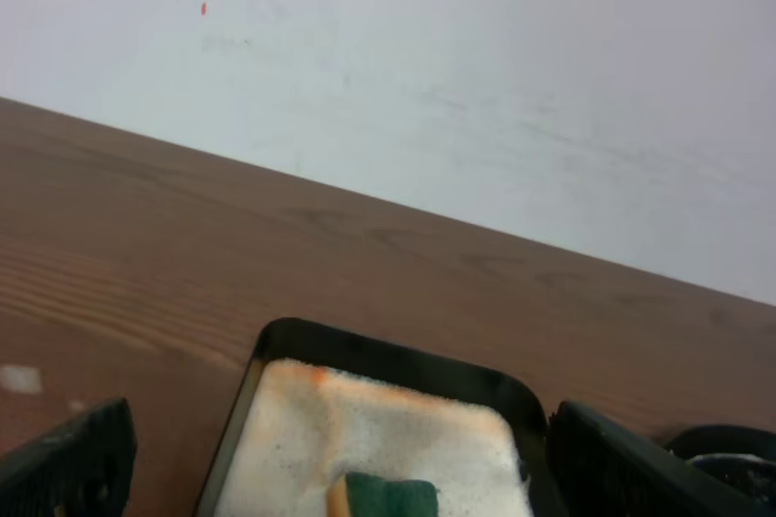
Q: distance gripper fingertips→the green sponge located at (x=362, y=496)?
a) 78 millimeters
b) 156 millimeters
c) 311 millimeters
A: b) 156 millimeters
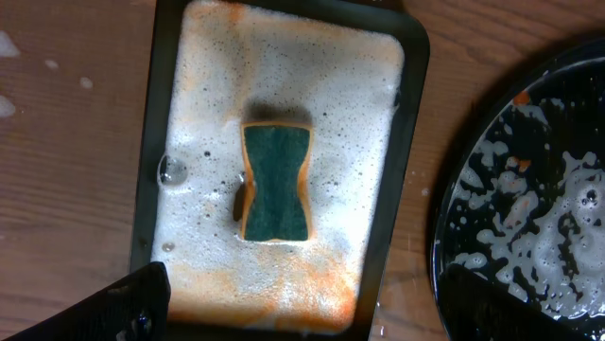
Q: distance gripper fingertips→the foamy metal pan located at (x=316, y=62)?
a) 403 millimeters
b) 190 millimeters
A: b) 190 millimeters
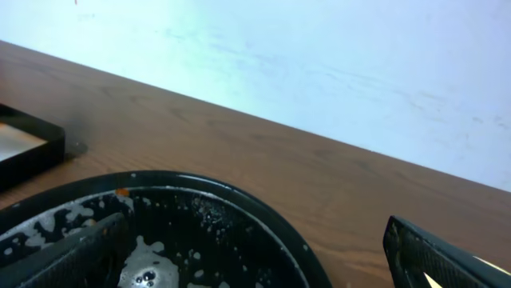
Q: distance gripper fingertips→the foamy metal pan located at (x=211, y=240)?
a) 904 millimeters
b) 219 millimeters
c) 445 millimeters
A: b) 219 millimeters
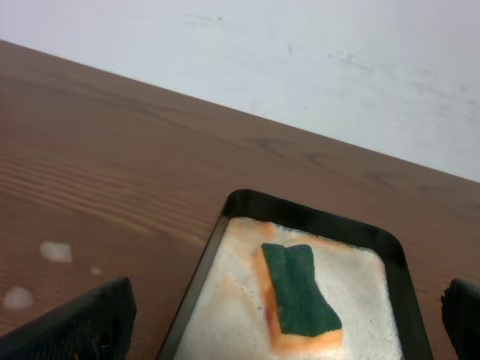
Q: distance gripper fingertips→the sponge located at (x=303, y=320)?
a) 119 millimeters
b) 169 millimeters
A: b) 169 millimeters
